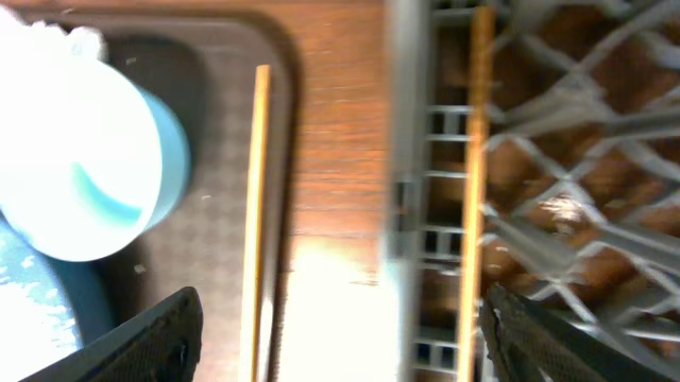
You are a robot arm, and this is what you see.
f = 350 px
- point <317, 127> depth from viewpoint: 8.7 inches
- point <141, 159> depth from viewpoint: 9.5 inches
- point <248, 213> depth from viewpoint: 9.1 inches
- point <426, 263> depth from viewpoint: 7.8 inches
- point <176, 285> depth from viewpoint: 9.8 inches
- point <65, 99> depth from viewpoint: 9.4 inches
